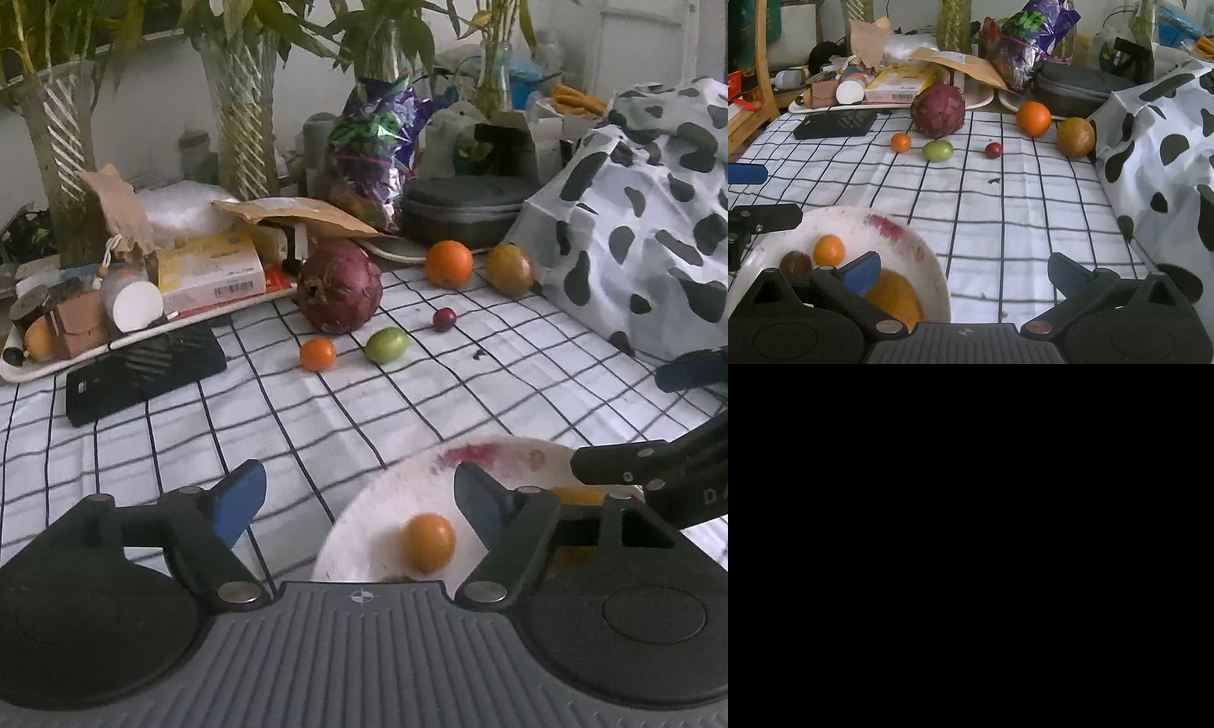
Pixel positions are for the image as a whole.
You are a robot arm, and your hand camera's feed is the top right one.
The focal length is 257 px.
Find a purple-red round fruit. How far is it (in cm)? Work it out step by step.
Location: (938, 114)
Opposite edges: (912, 118), (965, 101)
Apparent size = √((965 − 912)² + (118 − 101)²) = 56 px
Physical size ≈ 7.5 cm
Distance = focal length × physical size / apparent size = 257 × 7.5 / 56 = 34.4 cm
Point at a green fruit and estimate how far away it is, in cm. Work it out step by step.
Location: (937, 150)
Opposite edges: (922, 152), (953, 150)
Apparent size = √((953 − 922)² + (152 − 150)²) = 31 px
Physical size ≈ 3.9 cm
Distance = focal length × physical size / apparent size = 257 × 3.9 / 31 = 32.3 cm
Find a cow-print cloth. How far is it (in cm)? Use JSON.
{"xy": [1173, 160], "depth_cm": 23.7}
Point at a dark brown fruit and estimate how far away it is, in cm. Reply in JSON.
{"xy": [795, 264], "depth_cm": 18.2}
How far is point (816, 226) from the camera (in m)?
0.215
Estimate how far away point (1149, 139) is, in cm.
24.9
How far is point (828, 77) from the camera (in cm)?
41.4
